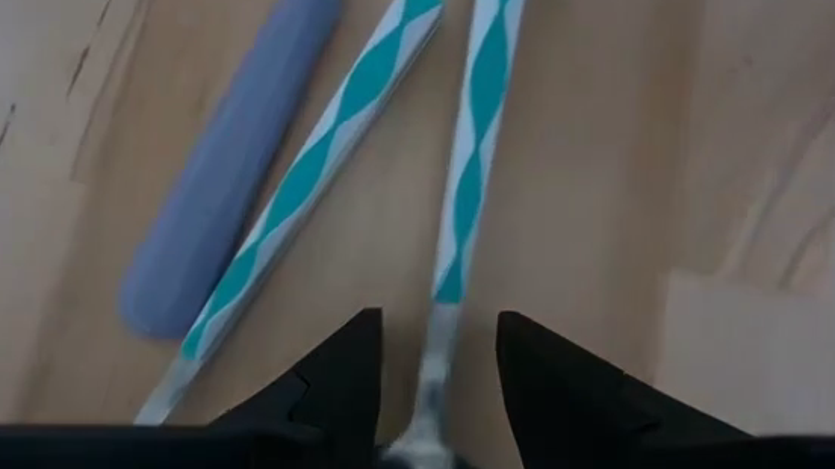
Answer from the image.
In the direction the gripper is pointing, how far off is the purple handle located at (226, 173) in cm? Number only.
1.0

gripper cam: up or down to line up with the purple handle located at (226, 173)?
up

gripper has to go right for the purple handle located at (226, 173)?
no

